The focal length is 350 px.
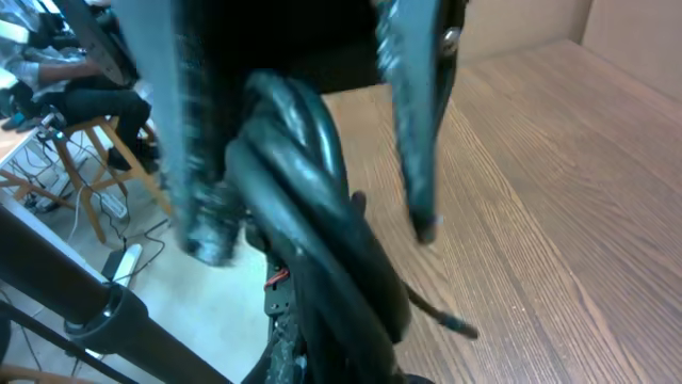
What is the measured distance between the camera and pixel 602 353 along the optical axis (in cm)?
39.3

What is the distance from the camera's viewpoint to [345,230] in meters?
0.065

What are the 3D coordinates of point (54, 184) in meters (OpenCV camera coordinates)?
(-2.230, -0.048, 2.699)

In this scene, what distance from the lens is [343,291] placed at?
6.3 cm

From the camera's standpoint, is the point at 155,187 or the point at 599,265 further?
the point at 155,187

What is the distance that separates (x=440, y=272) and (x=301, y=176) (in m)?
0.486

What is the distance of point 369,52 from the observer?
0.413 feet

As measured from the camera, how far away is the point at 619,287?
1.449 feet

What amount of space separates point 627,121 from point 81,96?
196.8 centimetres

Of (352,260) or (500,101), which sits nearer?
(352,260)

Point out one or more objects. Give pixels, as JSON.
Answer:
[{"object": "cables", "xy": [304, 203]}]

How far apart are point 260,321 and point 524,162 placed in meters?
1.197

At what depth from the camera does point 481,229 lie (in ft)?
1.806

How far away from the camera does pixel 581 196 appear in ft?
1.828

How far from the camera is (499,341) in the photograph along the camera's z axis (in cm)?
42.5

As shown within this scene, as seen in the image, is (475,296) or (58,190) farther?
(58,190)

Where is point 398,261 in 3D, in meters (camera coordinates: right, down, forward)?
(0.093, 0.112, 0.540)

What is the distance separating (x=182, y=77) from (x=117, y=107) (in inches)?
75.79
